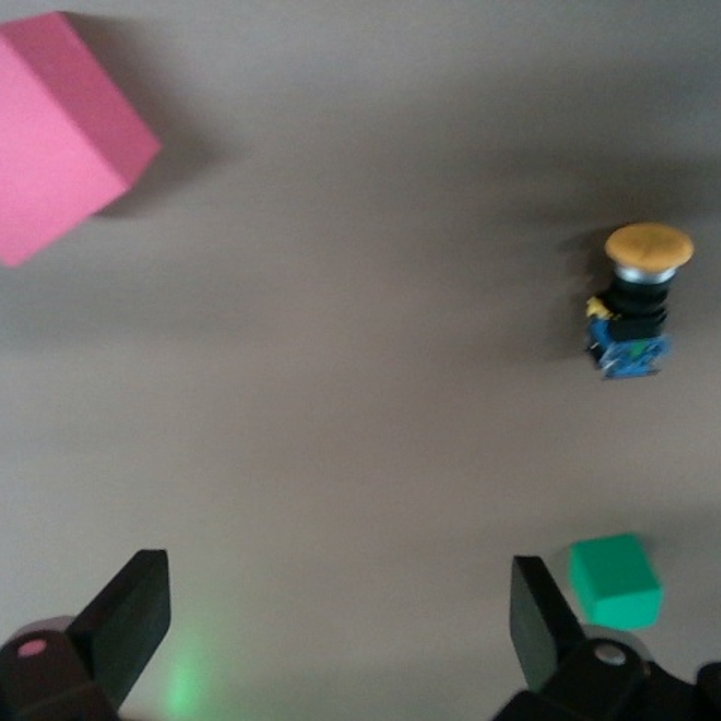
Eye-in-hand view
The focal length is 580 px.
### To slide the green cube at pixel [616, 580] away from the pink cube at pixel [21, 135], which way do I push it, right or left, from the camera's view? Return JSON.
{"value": "right"}

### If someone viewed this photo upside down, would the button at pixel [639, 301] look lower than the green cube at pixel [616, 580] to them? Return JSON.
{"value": "yes"}

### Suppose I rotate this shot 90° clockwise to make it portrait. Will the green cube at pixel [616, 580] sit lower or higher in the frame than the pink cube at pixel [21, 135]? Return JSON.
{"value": "lower"}

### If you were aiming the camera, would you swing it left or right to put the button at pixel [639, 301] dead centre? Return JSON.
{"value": "right"}

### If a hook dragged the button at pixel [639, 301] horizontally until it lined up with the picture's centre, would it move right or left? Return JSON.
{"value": "left"}

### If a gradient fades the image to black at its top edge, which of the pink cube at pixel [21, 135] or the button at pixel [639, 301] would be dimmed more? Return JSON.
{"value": "the pink cube"}

